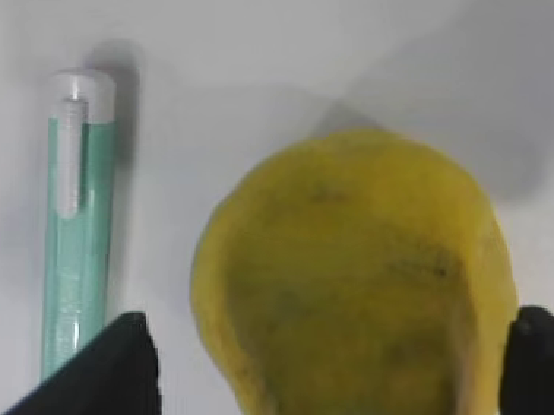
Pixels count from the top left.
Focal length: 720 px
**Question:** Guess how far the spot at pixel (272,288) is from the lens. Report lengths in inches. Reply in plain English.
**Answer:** In this image, the depth of the spot at pixel (272,288) is roughly 5.0 in.

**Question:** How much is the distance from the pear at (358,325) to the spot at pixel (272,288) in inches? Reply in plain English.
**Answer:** A string stretched from the pear at (358,325) to the spot at pixel (272,288) would measure 0.8 in.

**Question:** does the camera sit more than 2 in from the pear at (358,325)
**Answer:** Yes

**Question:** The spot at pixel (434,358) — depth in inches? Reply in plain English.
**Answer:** The spot at pixel (434,358) appears at a camera distance of 4.3 in.

